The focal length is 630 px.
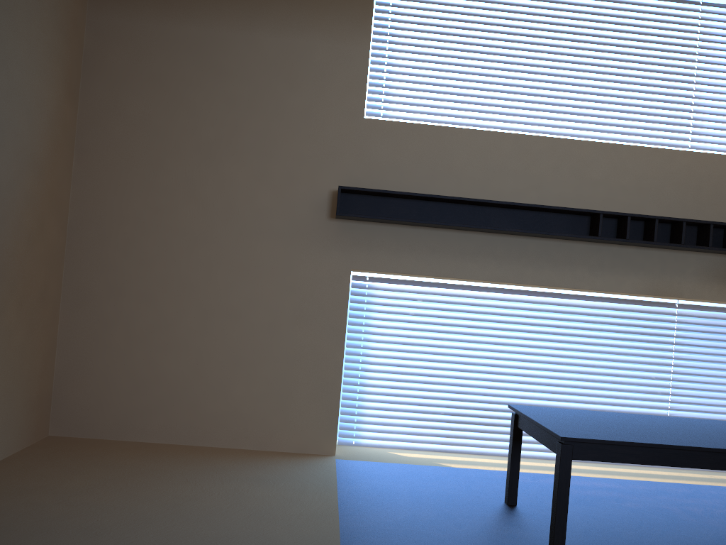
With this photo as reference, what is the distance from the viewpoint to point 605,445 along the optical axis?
3.12 meters

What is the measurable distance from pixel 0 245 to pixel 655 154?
4598 millimetres

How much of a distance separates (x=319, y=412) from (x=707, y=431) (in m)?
2.54

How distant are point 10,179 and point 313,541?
2.72 m

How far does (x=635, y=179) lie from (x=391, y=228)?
6.31 feet

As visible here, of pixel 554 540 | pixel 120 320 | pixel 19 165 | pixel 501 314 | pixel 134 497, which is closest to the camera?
pixel 554 540

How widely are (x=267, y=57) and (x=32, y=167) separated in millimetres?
1822

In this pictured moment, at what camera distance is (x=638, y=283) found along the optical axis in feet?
15.9

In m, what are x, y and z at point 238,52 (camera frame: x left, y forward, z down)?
(0.92, 4.67, -1.76)

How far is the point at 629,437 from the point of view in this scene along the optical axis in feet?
10.5

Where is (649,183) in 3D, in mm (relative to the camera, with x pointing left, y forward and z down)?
(-2204, 4843, -813)

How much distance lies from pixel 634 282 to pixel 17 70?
4447mm

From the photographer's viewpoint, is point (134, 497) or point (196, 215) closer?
point (134, 497)

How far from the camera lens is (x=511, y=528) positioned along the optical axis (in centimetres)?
346

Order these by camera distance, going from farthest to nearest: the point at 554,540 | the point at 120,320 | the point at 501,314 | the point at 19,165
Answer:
the point at 501,314, the point at 120,320, the point at 19,165, the point at 554,540

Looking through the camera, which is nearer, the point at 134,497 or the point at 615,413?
the point at 134,497

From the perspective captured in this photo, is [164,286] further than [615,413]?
Yes

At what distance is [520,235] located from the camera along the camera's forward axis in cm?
475

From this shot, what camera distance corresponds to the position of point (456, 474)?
446cm

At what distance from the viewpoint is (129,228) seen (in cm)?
461

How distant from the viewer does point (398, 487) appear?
13.2 ft

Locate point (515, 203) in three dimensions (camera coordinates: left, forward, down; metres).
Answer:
(-1.11, 4.57, -0.62)

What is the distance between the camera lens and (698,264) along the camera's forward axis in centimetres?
486
